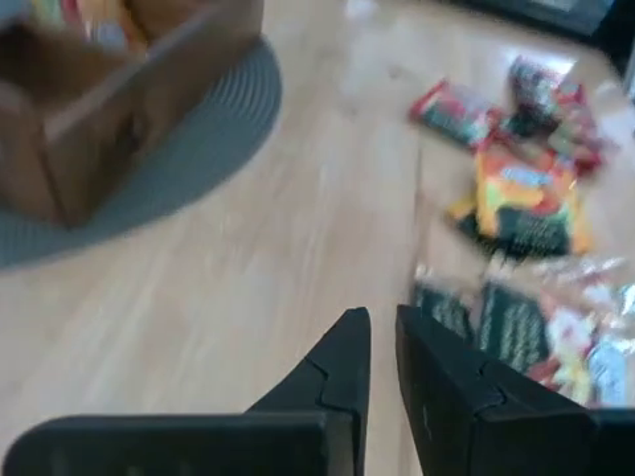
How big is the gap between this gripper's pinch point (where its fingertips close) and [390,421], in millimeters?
85

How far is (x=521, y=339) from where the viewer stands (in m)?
0.171

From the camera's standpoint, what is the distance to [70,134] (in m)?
0.183

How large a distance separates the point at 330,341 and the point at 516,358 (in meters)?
0.118

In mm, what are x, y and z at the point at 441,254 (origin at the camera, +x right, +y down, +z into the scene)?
(70, 9, 238)

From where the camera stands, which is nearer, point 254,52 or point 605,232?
point 605,232

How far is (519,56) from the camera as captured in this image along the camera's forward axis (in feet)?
1.461

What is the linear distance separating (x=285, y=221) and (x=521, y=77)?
311 mm

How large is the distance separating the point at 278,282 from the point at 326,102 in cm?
16.7

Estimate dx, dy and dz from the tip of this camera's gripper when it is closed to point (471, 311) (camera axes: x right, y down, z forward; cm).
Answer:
(5.8, 1.5, 9.2)

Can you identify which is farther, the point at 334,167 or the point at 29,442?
the point at 334,167

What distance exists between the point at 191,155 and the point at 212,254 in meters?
0.073

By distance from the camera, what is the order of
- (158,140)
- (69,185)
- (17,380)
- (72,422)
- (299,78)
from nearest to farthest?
(72,422) < (17,380) < (69,185) < (158,140) < (299,78)

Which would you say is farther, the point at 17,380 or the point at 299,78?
the point at 299,78

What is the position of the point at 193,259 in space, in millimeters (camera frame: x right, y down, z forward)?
(-58, 10, 207)

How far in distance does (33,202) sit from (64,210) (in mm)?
13

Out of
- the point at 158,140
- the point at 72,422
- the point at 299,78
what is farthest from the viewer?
the point at 299,78

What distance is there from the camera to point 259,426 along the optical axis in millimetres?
35

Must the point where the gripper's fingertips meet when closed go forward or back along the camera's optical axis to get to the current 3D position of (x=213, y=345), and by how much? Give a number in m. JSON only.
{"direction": "forward", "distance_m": 0.072}

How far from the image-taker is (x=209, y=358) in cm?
17.6

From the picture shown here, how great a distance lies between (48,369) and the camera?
163 millimetres

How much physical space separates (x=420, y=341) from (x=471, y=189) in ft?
0.736

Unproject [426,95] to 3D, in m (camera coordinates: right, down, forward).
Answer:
(0.089, -0.116, 0.346)

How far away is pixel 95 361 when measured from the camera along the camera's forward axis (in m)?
0.168

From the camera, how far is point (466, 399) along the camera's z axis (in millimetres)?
61

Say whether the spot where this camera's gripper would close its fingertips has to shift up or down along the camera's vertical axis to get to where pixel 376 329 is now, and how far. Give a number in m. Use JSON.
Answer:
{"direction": "down", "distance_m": 0.023}

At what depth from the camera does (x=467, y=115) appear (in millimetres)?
336
